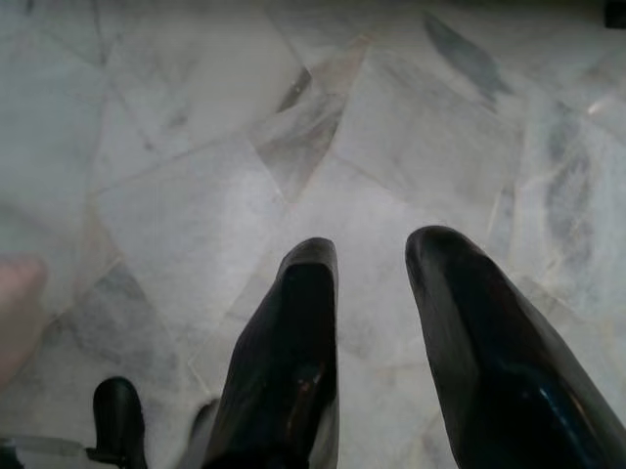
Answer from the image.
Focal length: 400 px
I want to know how far the spot at (442, 75) is from the camera. In m, please.
about 0.790m
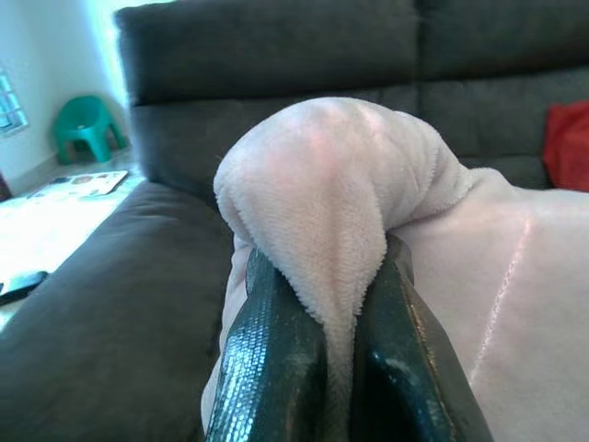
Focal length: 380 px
I want to know how far the pink pillow @ (322, 193) is from the camera. In m, please.
about 0.065m
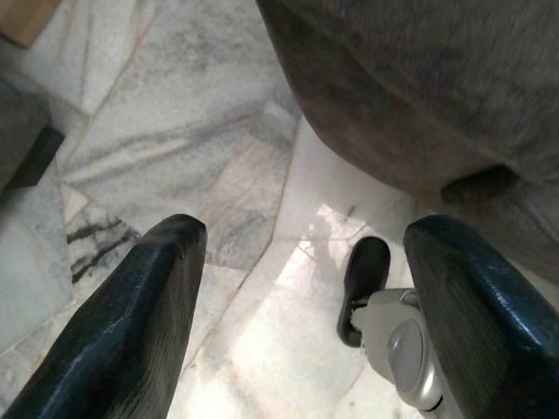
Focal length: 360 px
I want to know how far the spot at (430, 271) is from the camera. In m, please.
about 0.086m
